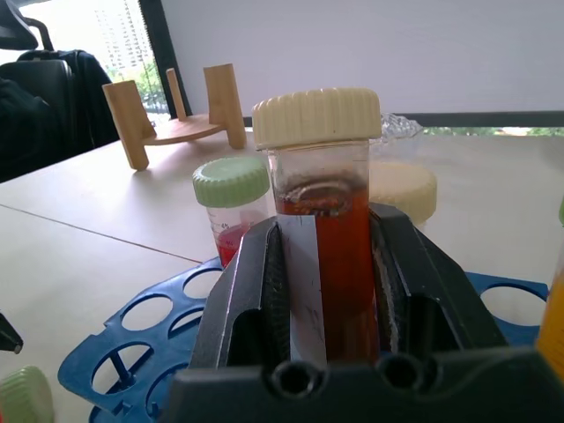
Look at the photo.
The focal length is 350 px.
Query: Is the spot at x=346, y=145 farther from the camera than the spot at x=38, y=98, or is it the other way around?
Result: spot at x=38, y=98
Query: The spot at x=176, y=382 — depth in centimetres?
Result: 6.0
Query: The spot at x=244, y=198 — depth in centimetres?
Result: 16.7
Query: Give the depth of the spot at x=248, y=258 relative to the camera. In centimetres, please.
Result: 7.9
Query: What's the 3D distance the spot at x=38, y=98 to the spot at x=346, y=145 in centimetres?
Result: 112.2
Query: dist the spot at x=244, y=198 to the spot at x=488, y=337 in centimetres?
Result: 12.1
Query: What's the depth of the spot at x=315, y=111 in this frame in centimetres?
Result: 7.7
